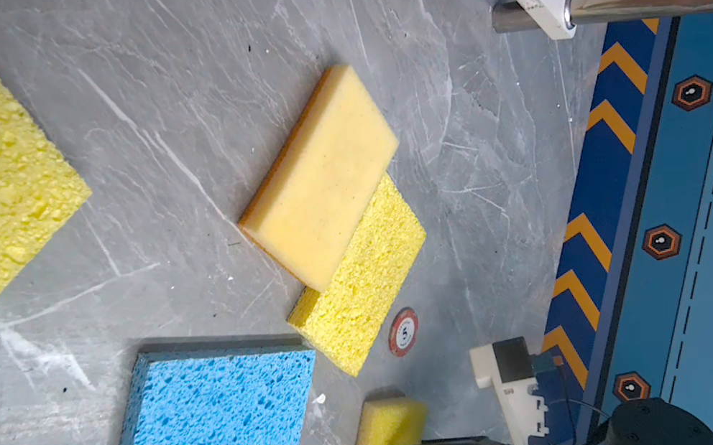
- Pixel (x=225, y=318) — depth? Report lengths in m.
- 0.276 m
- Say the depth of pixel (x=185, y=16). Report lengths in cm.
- 23.3 cm
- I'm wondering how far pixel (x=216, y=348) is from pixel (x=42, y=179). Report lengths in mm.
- 132 mm
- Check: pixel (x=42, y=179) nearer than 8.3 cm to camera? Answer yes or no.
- no
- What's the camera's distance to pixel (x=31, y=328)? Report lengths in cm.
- 19.7 cm
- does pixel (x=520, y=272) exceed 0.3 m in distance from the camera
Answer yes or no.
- yes
